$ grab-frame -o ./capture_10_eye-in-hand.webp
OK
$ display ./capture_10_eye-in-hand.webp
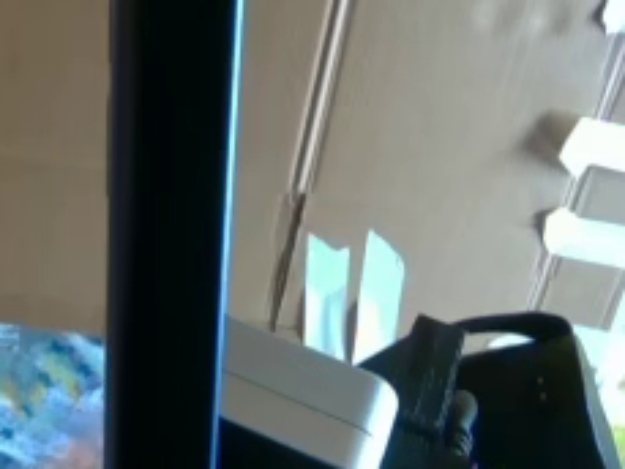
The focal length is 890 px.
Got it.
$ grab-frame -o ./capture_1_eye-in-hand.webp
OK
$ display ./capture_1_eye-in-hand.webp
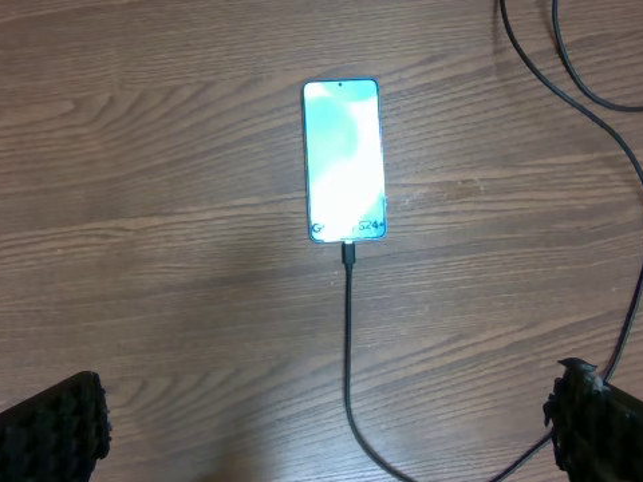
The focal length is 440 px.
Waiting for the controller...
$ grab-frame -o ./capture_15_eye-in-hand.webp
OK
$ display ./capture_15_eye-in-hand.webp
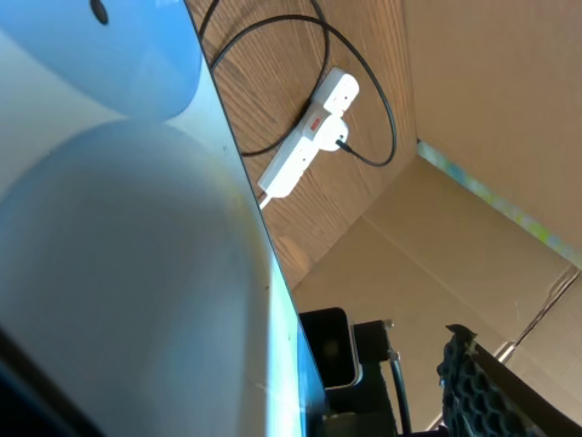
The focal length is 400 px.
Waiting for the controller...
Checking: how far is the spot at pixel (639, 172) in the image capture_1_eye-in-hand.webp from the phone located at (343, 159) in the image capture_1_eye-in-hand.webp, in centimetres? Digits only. 29.6
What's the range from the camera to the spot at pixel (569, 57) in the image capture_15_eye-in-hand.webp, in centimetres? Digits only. 42.0
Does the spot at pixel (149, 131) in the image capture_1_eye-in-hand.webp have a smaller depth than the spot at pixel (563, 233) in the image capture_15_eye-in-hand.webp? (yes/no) yes
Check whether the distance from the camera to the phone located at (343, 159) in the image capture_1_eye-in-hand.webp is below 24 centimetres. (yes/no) no
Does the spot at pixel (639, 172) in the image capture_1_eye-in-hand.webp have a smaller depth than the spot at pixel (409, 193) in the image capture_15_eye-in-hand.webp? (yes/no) yes
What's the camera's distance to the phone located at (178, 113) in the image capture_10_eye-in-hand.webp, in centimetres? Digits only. 6.3
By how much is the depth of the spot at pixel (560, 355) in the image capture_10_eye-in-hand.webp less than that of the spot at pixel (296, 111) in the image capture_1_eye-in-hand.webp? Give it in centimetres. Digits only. 17.2
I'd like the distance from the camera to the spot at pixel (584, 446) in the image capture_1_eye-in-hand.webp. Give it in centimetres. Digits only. 8.3
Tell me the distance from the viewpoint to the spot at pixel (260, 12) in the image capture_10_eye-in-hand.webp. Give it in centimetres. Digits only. 96.0
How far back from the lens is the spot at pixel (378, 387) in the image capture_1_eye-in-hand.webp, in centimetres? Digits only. 43.8
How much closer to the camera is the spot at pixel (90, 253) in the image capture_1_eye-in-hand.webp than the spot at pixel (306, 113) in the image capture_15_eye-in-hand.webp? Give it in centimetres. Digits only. 13.1
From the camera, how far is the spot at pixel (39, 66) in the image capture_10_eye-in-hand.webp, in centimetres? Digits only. 93.2
